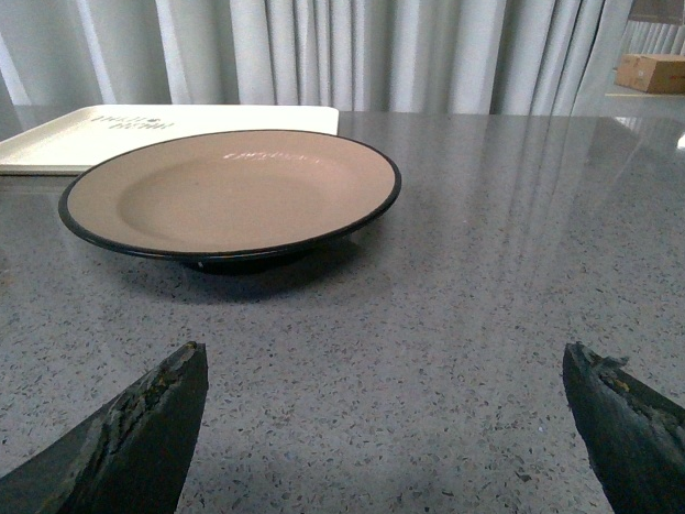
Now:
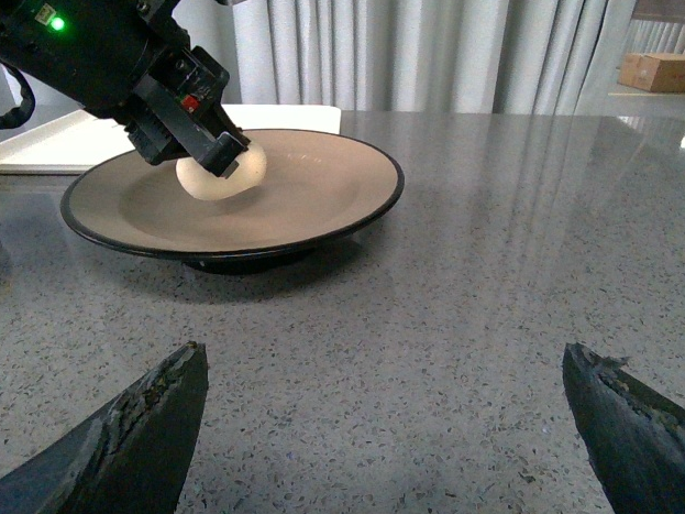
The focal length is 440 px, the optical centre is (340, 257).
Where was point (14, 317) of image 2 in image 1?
[12, 318]
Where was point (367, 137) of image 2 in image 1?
[365, 137]
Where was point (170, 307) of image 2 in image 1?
[169, 308]
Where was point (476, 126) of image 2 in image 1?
[474, 126]
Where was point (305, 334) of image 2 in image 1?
[302, 334]
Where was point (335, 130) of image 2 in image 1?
[333, 131]
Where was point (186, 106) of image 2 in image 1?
moved
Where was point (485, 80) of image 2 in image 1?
[482, 81]
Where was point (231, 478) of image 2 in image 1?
[229, 477]
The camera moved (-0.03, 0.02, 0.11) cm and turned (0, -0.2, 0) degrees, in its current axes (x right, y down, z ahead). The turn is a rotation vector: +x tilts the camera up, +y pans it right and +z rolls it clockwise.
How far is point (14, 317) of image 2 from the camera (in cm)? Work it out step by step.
Match in image 1: (12, 318)
Lens distortion: small
Without the rotation = (12, 318) rotated by (0, 0.2, 0) degrees = (14, 318)
Shift in y = 318 - 317 = 1 px, too small to triangulate
Depth ≈ 24.6 cm
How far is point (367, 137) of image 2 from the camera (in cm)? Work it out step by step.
Match in image 1: (365, 137)
Lens distortion: small
Without the rotation = (365, 137) rotated by (0, 0.2, 0) degrees = (367, 137)
Shift in x = 367 - 367 = 0 px, too small to triangulate
Depth ≈ 56.3 cm
